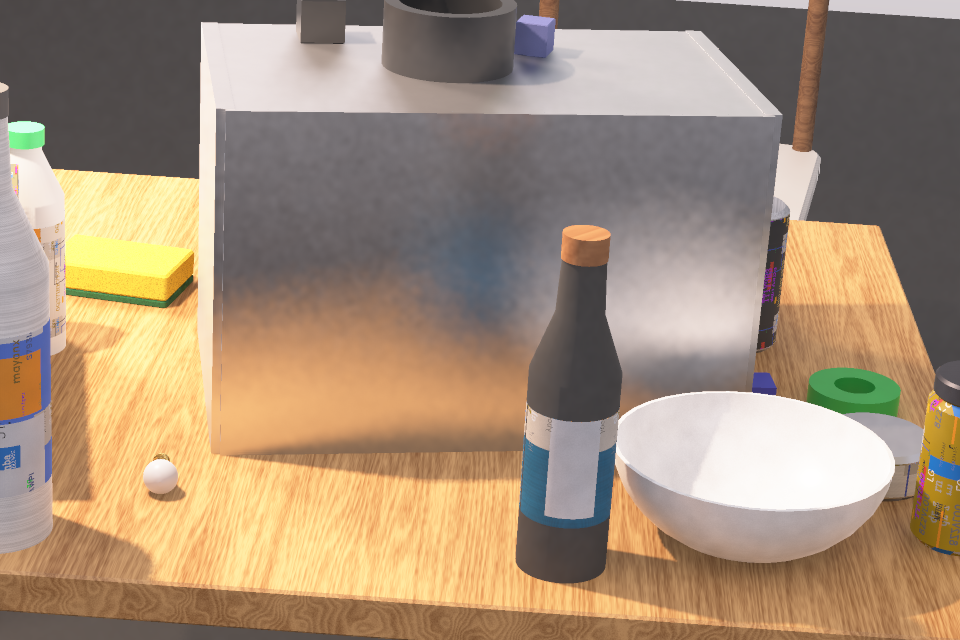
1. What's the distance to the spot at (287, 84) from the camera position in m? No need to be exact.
1.6
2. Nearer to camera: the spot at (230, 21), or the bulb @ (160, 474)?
bulb @ (160, 474)
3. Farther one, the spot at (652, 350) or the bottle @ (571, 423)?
spot at (652, 350)
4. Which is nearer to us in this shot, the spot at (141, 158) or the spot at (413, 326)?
spot at (413, 326)
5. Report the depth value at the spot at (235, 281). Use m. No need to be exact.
1.6
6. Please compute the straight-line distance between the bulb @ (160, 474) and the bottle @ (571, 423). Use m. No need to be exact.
0.3
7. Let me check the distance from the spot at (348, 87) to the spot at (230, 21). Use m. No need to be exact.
4.0
